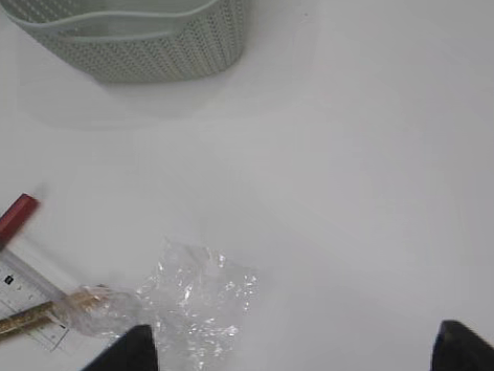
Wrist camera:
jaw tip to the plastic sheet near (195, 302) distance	9.5 inches
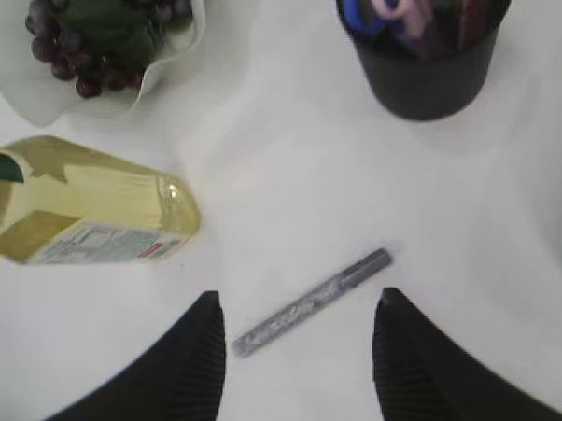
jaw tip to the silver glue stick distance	7.4 inches
